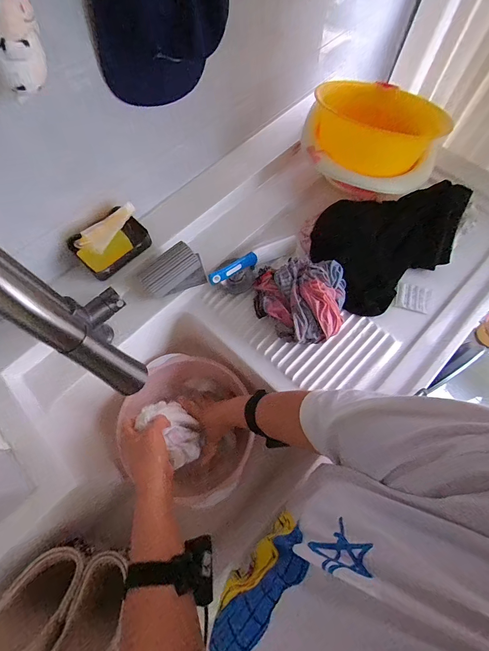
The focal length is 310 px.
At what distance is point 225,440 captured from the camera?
649 millimetres

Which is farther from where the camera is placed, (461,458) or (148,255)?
(148,255)

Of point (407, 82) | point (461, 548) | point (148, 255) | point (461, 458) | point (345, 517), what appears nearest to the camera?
point (461, 548)

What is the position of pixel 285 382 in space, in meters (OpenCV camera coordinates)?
(0.073, 0.102, 0.553)

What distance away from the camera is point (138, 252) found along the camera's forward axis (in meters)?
0.591

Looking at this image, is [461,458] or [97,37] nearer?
[461,458]

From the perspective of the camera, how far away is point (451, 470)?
0.226 m

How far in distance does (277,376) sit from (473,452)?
35.2cm

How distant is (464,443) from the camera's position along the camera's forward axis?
0.233 metres

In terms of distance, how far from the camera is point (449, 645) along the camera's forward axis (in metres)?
0.158

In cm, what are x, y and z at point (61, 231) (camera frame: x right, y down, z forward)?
(-32.4, -16.7, 54.3)

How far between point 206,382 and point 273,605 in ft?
1.471

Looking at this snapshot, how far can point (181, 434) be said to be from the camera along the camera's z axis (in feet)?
1.624

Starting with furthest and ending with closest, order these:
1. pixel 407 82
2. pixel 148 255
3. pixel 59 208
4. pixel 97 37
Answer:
1. pixel 407 82
2. pixel 148 255
3. pixel 59 208
4. pixel 97 37

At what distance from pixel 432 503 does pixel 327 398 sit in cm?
15.7

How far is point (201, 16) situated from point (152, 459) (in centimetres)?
57.0

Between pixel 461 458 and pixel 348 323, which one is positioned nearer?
pixel 461 458

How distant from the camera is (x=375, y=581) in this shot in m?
0.203

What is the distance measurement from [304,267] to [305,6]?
72.3 cm

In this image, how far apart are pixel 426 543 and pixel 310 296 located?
0.377 metres

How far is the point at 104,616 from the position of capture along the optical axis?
0.418 metres

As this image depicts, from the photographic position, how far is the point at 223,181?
0.693m

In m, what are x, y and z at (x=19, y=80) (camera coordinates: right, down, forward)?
(-0.237, -0.259, 0.325)
